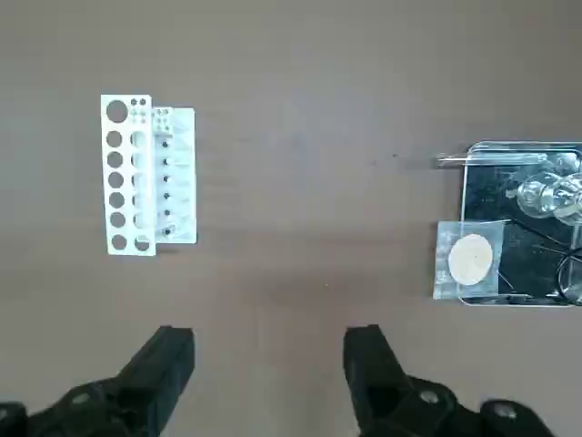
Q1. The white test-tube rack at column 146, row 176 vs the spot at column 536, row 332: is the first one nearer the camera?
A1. yes

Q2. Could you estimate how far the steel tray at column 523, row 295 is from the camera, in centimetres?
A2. About 58.4 cm from the camera.

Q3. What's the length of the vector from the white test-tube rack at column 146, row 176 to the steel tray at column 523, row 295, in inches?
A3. Roughly 24.6 in.

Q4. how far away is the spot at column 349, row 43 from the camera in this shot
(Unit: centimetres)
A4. About 54.1 cm from the camera.

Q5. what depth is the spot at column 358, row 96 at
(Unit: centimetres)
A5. 55.2 cm or so.

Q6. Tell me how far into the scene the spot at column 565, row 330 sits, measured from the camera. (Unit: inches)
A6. Around 23.3 in.

